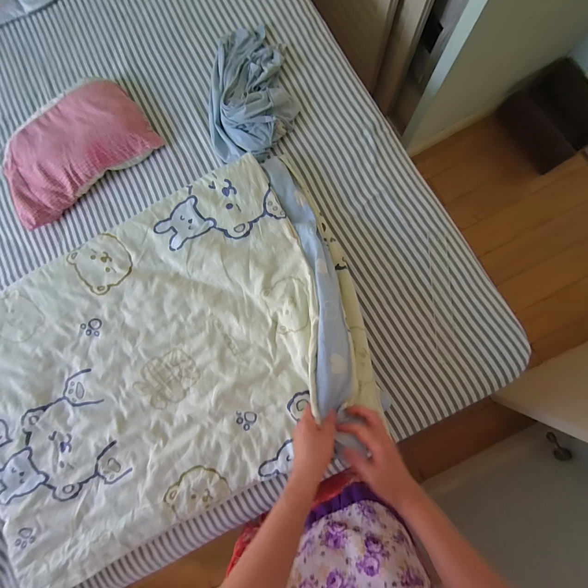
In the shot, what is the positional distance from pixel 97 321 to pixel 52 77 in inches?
30.43

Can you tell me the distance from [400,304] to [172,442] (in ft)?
1.93

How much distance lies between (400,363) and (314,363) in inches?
9.79

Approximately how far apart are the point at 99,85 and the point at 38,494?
97.2 centimetres

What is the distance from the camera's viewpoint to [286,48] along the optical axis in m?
0.71

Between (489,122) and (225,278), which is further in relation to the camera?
(489,122)

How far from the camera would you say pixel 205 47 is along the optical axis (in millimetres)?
730

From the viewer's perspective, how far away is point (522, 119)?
105.7cm

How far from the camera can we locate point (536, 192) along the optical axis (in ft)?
3.48

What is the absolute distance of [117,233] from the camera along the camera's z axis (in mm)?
639

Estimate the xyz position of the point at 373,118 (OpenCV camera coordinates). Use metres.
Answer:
(0.197, -0.433, 0.677)

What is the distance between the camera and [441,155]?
3.736 ft

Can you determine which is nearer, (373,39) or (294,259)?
(294,259)

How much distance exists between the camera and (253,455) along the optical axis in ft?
1.83

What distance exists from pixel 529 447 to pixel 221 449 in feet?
3.50

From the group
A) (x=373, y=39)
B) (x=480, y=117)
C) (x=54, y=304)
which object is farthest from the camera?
(x=480, y=117)

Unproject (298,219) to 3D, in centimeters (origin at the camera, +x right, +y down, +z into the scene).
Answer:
(1.1, -16.9, 62.2)

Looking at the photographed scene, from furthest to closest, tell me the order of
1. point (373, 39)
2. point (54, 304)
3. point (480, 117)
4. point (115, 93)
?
point (480, 117)
point (373, 39)
point (115, 93)
point (54, 304)

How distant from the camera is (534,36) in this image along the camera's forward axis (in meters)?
0.90

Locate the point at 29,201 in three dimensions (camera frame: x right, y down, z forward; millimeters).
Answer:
(-657, -231, 683)

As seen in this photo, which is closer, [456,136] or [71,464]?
[71,464]

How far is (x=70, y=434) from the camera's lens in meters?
0.61
